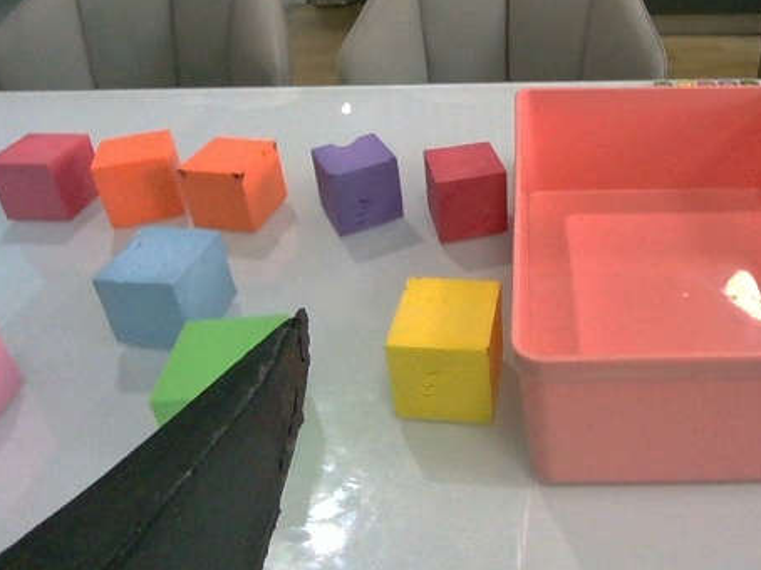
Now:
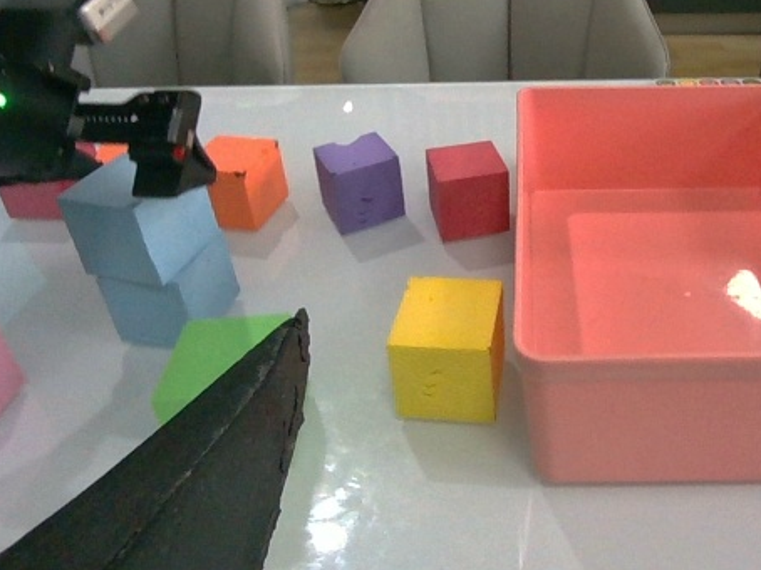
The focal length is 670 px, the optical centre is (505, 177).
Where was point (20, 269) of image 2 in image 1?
[18, 270]
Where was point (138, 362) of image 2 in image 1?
[135, 364]
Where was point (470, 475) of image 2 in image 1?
[468, 475]
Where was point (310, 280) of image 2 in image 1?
[309, 281]
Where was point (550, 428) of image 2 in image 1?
[548, 428]
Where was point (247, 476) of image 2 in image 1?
on the gripper
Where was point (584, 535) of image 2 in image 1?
[582, 535]
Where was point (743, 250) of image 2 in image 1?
[740, 251]
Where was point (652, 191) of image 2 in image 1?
[650, 192]
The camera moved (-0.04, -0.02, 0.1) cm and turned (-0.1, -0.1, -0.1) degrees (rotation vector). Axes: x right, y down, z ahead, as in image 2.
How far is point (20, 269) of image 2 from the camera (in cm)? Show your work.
In image 1: (18, 270)
Lens distortion: small
With the camera's turn undone = (18, 270) rotated by (0.1, 0.1, 0.1) degrees = (20, 268)
Disparity in y = 268 - 269 = -1 px, too small to triangulate
Depth: about 54.9 cm
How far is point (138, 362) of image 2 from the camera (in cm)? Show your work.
In image 1: (135, 364)
Lens distortion: small
With the camera's turn undone = (135, 364) rotated by (0.1, 0.1, 0.1) degrees = (136, 362)
Disparity in x = 136 - 138 = -2 px, too small to triangulate
Depth: about 45.5 cm
